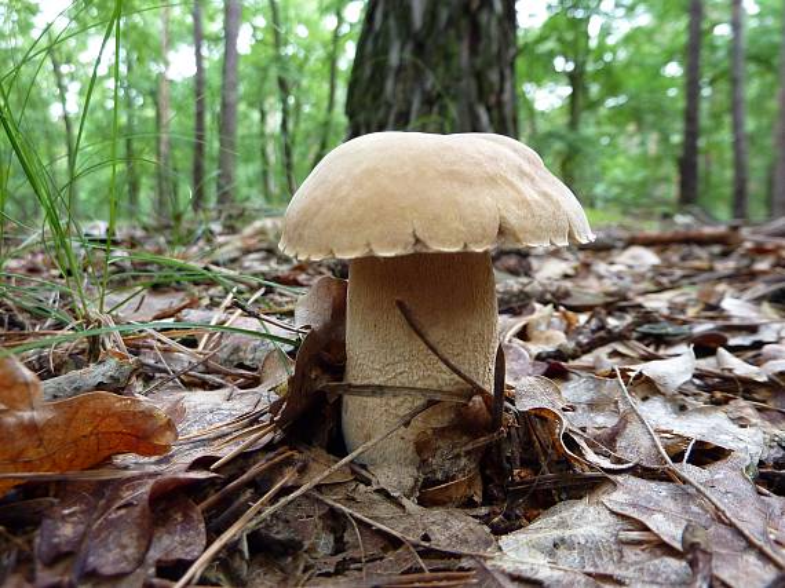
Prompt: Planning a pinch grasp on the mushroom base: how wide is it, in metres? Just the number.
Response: 0.052

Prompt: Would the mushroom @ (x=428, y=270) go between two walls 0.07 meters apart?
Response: nope

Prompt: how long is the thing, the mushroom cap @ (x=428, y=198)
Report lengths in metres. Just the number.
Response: 0.089

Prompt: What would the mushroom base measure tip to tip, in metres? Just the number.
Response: 0.087

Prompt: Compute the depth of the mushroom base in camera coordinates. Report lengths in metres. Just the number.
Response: 0.290

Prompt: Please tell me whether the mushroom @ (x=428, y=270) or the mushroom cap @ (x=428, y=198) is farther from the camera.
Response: mushroom

